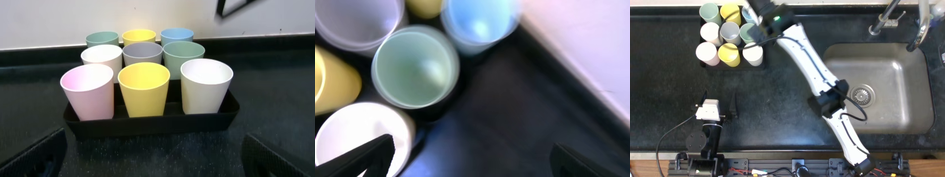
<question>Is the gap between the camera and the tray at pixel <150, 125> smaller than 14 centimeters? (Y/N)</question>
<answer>N.</answer>
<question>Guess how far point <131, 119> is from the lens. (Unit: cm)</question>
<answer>26.0</answer>
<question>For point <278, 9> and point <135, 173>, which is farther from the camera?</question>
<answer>point <278, 9></answer>
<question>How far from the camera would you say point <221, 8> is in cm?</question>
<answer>23.6</answer>
